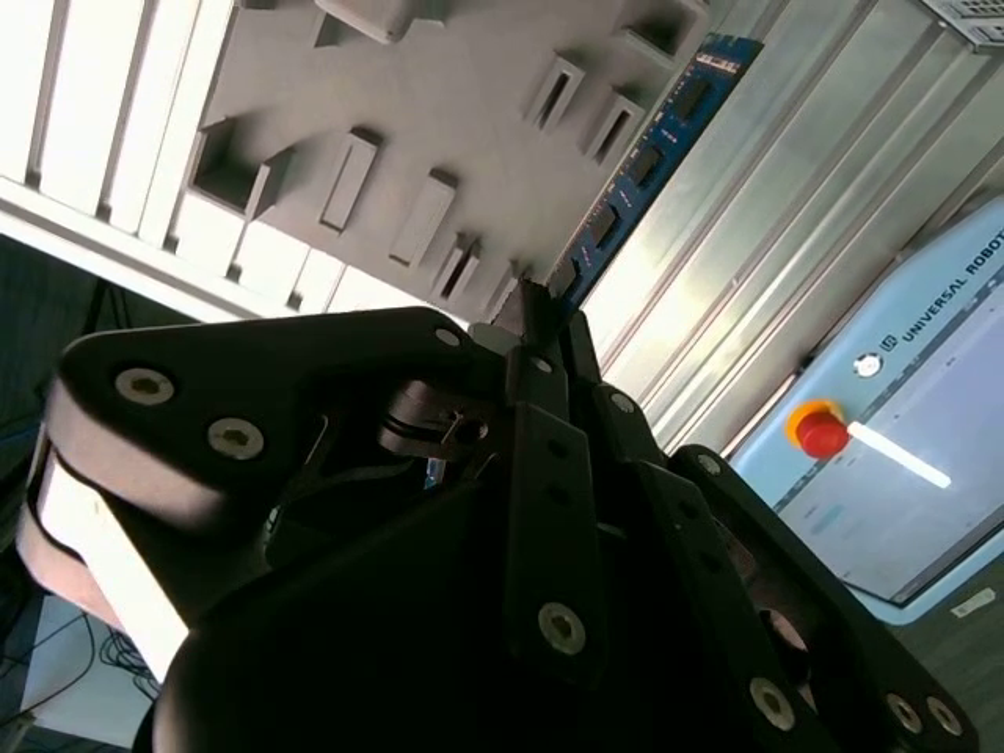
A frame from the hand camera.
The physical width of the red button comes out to 27 mm.
